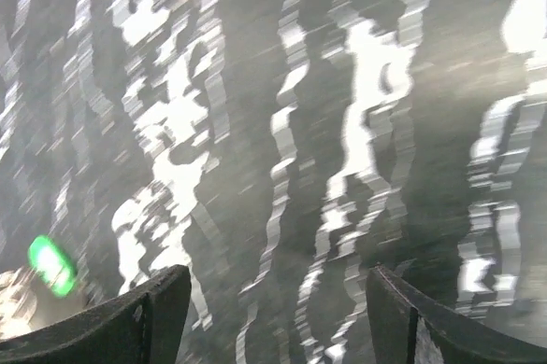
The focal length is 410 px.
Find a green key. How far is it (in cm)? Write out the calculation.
Location: (52, 265)
Opposite edges: (40, 275), (66, 254)
Size in the image = sqrt((66 - 40)^2 + (275 - 254)^2) = 33 px
True size: about 2.3 cm
Depth = focal length * true size / size in the image = 410 * 2.3 / 33 = 28.6 cm
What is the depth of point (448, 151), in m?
0.165
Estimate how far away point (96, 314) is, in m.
0.096
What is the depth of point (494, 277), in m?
0.169
